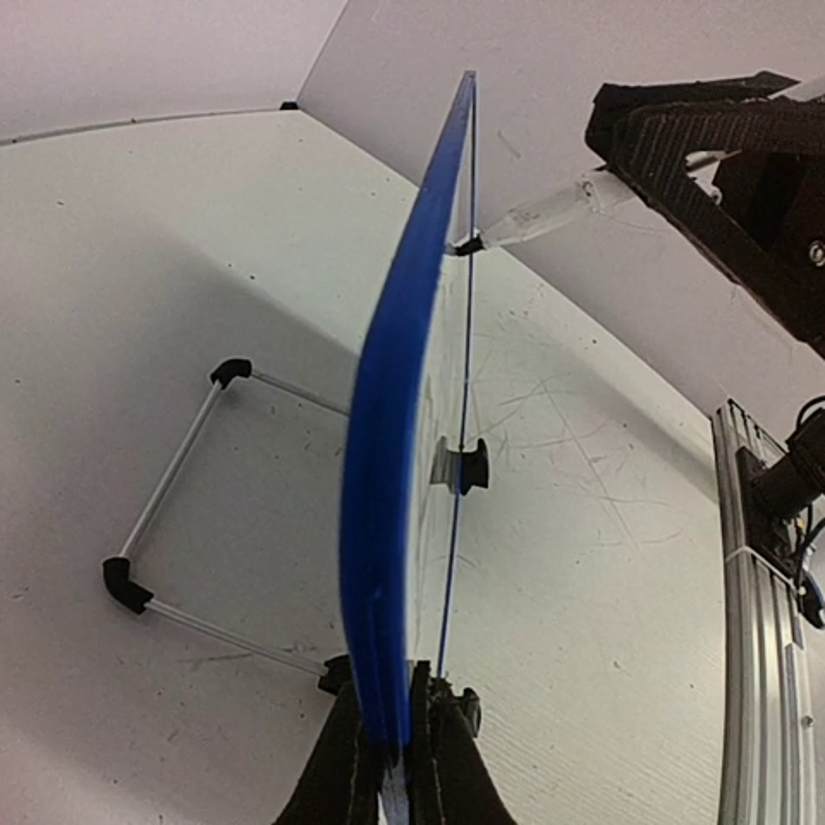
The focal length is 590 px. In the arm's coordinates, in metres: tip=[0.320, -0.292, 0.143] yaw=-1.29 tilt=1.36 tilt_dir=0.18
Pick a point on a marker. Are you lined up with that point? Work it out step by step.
Marker: at (543, 213)
Going straight down, the gripper lands at: (223, 811)
Offset right in the image ≈ 0.006 m
Offset up in the image ≈ 0.091 m
Image right, in the arm's axes = (cos(yaw), sin(yaw)) = (cos(-1.29), sin(-1.29)) = (0.277, -0.961)
Image up, in the arm's axes = (-sin(yaw), cos(yaw)) = (0.961, 0.277)
Move = offset right * image right + offset up * image up = 0.006 * (0.277, -0.961) + 0.091 * (0.961, 0.277) = (0.089, 0.019) m
Goal = tip + move = (0.320, -0.292) + (0.089, 0.019) = (0.409, -0.273) m
Distance to move = sqrt(0.089^2 + 0.019^2) = 0.091 m
Lined up (within 0.02 m)? 0.091 >= 0.02, so no
